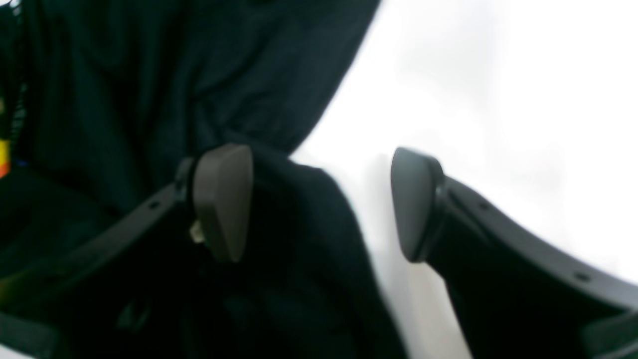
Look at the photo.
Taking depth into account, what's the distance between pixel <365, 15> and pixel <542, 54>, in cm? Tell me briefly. distance from pixel <365, 15> to pixel <542, 54> is roughly 9.9 cm
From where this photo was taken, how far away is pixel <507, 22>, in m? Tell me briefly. Measured from the camera, pixel <507, 22> is 0.148 m away.
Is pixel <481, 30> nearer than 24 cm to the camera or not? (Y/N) Y
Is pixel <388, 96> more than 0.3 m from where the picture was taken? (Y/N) N
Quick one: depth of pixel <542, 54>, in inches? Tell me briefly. Pixel <542, 54> lies at roughly 5.7 in from the camera.
